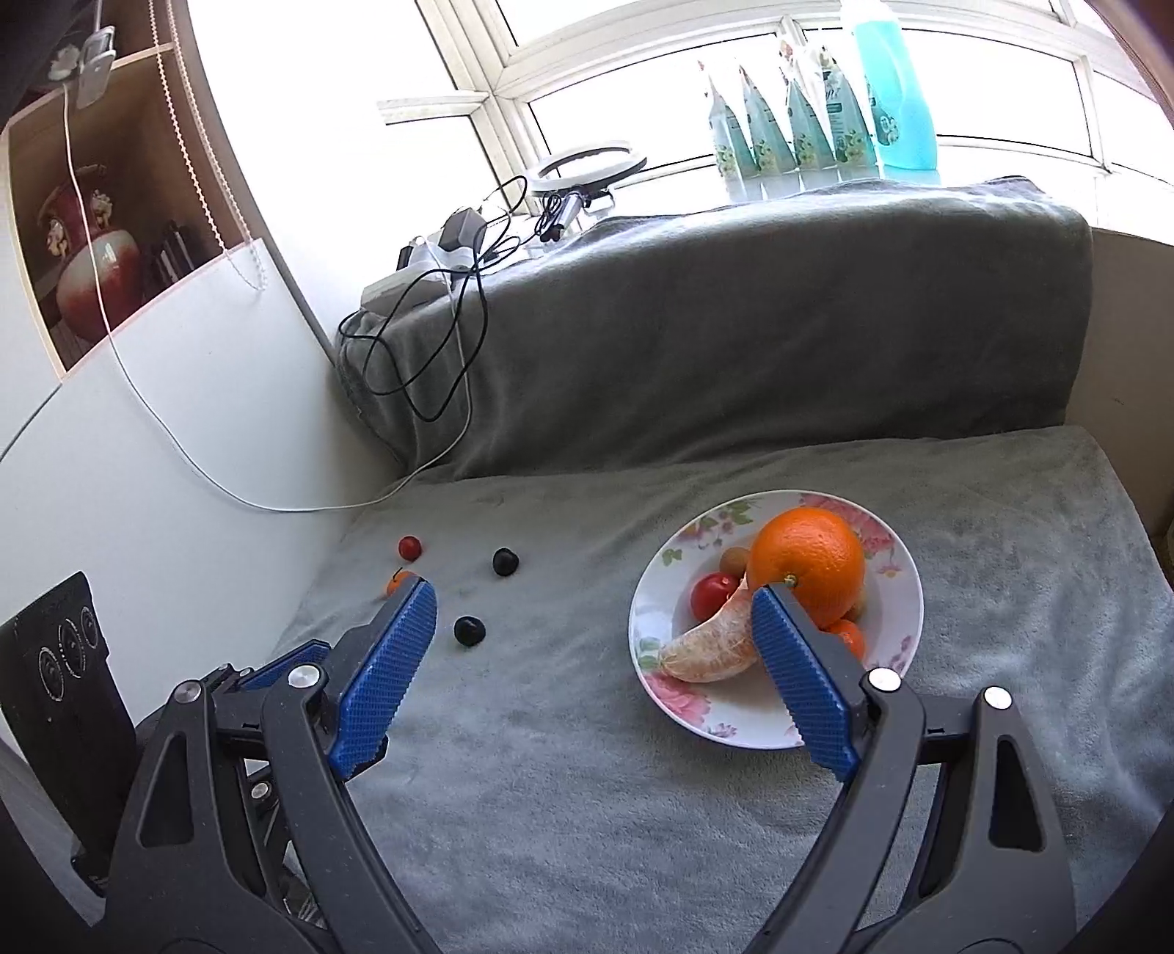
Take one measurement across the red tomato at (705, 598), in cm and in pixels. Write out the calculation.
Actual size ≈ 3.2 cm
Opposite edges: (692, 614), (726, 574)
Size in pixels = √((726 - 692)² + (614 - 574)²) = 52 px
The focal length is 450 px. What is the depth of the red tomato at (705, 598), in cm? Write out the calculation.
Depth = focal length × actual size / size in pixels = 450 × 3.2 / 52 = 27.7 cm
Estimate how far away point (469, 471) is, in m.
0.545
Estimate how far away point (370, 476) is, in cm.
57.8
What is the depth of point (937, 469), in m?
0.285
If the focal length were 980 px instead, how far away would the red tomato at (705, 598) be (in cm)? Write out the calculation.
Depth = focal length × actual size / size in pixels = 980 × 3.2 / 52 = 60.3 cm
